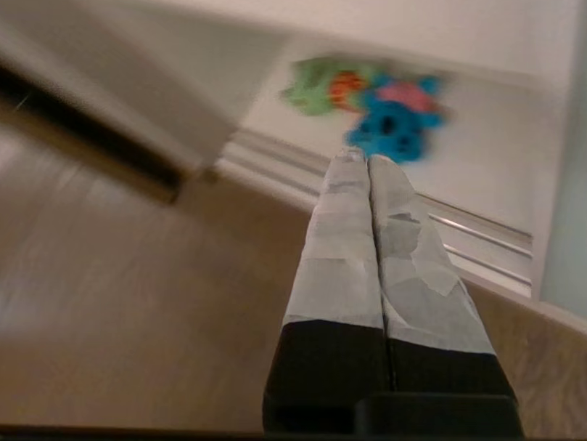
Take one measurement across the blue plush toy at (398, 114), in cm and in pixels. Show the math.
True span ≈ 12.9 cm
Edges: (364, 99), (427, 128)
Span in the image = √((427 - 364)² + (128 - 99)²) = 69 px
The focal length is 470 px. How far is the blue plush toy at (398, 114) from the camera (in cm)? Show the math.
Distance = focal length × true span / span in the image = 470 × 12.9 / 69 = 87.9 cm
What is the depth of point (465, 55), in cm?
36.9
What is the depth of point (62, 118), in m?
0.926
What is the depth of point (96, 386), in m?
1.078
